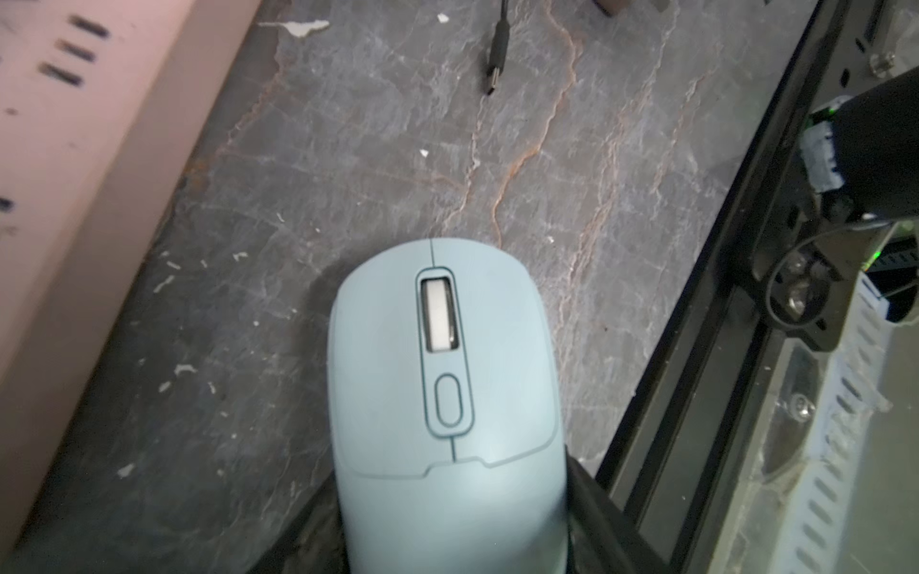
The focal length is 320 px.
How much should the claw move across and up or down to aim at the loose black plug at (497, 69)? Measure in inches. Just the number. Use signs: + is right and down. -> [0.7, -4.1]
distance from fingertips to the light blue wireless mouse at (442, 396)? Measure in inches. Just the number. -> 1.6
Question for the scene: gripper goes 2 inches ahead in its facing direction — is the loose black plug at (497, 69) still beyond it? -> yes
